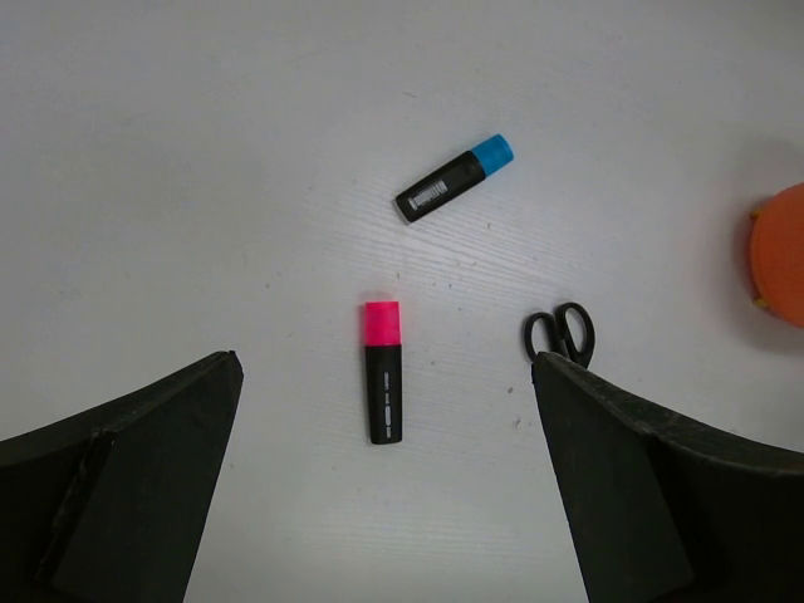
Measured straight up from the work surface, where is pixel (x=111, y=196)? ~0.0 cm.
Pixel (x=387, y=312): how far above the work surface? ~1.6 cm.
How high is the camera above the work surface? ~36.3 cm.
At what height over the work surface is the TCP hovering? ~21.7 cm.
